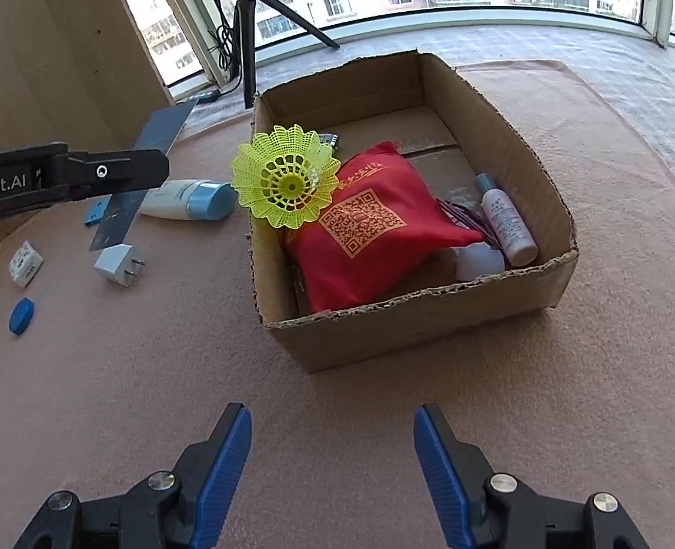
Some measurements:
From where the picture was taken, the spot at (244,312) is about 252 mm away.
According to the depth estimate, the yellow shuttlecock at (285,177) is 209 mm from the camera.
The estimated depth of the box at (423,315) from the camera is 165 mm.
